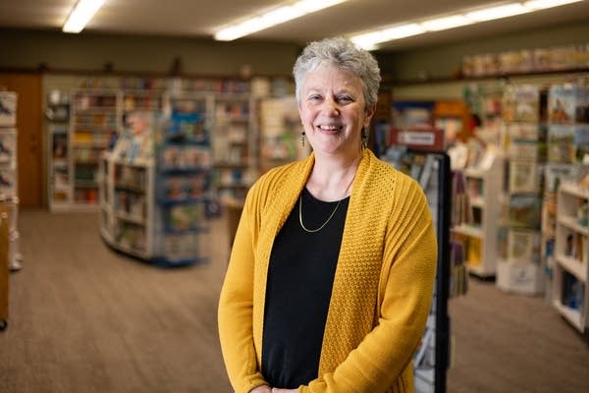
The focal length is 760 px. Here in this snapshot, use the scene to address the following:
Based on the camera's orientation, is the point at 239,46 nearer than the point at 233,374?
No

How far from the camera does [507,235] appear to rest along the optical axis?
27.5 feet

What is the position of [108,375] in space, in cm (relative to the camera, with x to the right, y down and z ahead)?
(-132, 127, 540)

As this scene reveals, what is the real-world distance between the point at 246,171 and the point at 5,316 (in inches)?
373

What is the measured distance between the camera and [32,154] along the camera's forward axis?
1510 centimetres

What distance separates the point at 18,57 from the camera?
1477 centimetres

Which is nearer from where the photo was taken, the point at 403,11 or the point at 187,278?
the point at 187,278

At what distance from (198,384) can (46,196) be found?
10969 mm

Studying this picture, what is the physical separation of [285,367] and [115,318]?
513 cm

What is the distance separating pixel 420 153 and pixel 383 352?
95.9 inches

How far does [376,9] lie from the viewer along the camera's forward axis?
10.5 m

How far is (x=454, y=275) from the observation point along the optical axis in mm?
4496

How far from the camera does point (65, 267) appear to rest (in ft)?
30.2

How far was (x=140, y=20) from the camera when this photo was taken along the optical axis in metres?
12.3

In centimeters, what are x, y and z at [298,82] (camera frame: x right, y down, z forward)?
(1, -32, 215)

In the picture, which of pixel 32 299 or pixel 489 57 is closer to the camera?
pixel 32 299

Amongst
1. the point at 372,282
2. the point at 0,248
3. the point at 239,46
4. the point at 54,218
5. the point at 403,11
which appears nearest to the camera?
the point at 372,282

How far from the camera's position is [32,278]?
8570 mm

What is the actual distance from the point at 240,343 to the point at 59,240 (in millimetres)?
9615

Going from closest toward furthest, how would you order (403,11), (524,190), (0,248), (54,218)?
(0,248)
(524,190)
(403,11)
(54,218)

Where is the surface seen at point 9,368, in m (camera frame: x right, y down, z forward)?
(-2.06, 1.25, 5.50)

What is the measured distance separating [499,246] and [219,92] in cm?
863

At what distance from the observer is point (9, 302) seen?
7.45 m
